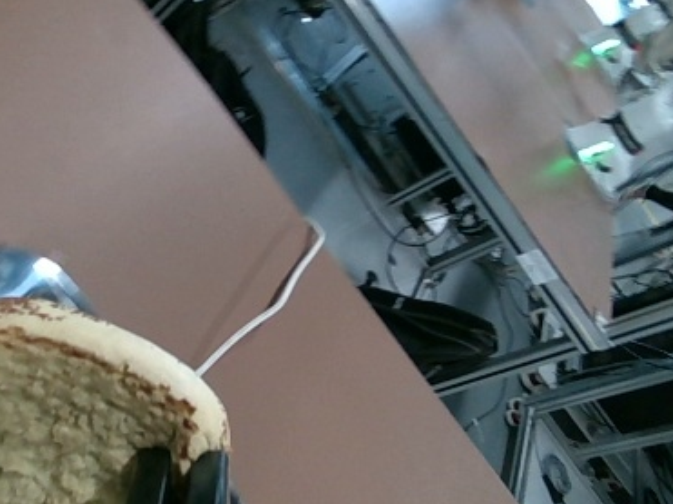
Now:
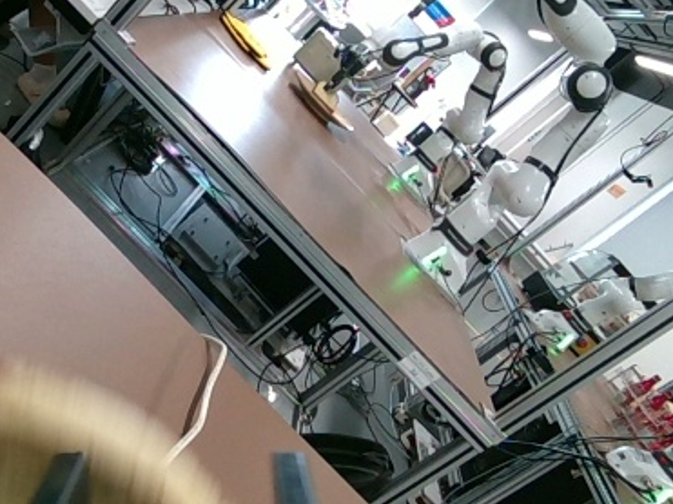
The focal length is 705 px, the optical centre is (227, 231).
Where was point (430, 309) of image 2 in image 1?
[573, 205]
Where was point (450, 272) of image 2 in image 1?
[610, 169]
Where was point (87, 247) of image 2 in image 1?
[215, 133]
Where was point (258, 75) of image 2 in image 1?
out of view
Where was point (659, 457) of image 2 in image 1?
out of view
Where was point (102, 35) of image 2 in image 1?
out of view
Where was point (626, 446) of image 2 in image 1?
out of view
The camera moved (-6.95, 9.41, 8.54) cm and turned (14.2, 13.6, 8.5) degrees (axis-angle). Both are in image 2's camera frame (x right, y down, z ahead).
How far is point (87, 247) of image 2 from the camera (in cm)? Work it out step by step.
Same point in image 1: (215, 133)
Lens distortion: small
With the camera's turn undone = (215, 133) rotated by (-14.2, -13.6, -8.5) degrees = (42, 324)
Parallax in y = 324 - 247 = 77 px
Pixels from centre = 324 - 231 = 93 px
Depth = (focal length * move down - pixels from centre * move ahead) / parallax = (705 * 9.41 - 93 * 8.54) / 77 = (6634.05 - 794.22) / 77 = 5839.83 / 77 = 75.8 cm
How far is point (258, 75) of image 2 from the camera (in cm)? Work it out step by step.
Same point in image 1: out of view, so can't triangulate
Estimated depth ~ 217.4 cm
